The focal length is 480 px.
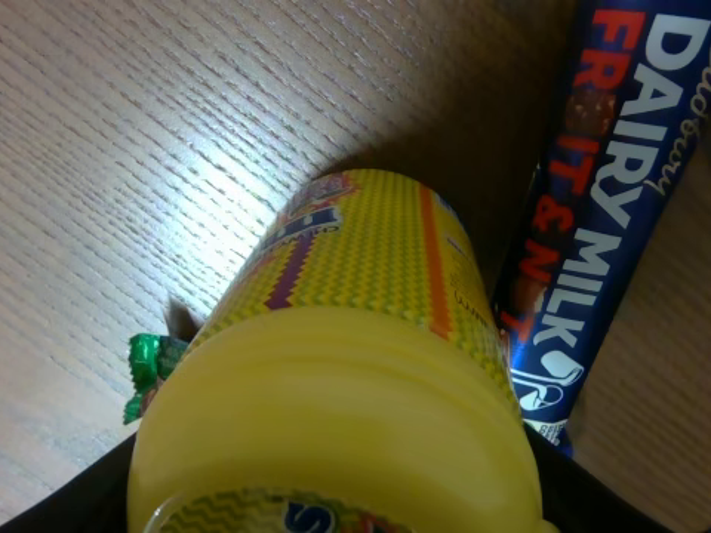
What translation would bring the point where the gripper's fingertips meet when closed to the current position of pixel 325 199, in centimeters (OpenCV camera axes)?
(-0.1, -4.8, 1.1)

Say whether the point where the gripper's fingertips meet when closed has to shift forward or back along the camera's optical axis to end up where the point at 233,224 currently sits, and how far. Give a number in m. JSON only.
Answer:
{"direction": "forward", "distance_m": 0.045}

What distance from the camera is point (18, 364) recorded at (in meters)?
0.18

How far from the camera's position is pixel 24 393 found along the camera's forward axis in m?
0.18

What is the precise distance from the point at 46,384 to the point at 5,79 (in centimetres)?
11.4

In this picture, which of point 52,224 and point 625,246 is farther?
point 52,224

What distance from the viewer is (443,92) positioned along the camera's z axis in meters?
0.12

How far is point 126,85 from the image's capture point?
12.6 centimetres

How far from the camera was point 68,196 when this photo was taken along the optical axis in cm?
14.3

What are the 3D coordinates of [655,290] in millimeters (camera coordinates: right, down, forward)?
(81, 7, 133)

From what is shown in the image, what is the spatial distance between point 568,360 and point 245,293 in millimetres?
87

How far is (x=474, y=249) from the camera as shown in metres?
0.13

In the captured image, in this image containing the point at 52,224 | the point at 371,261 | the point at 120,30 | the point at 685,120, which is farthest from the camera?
the point at 52,224

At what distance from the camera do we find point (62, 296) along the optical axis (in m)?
0.16

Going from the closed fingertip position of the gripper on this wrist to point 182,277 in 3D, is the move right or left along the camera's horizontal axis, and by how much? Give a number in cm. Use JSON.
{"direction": "left", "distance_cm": 5.0}

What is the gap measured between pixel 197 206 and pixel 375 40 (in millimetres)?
67

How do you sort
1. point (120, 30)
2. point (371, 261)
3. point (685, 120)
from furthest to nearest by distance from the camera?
point (120, 30) → point (685, 120) → point (371, 261)

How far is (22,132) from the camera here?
5.34 inches

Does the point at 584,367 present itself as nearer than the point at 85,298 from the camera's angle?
Yes

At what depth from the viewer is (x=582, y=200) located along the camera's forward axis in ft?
0.34

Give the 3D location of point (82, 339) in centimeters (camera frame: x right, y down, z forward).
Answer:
(-9.9, 2.6, 16.8)

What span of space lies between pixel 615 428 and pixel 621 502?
10.8cm

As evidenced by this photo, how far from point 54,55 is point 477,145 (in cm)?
11.5

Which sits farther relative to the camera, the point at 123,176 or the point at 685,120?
the point at 123,176

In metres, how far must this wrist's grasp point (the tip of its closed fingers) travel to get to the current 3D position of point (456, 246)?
0.05

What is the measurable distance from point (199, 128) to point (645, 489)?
7.22 inches

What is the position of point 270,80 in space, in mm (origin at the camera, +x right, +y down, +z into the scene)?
(-22, -47, 121)
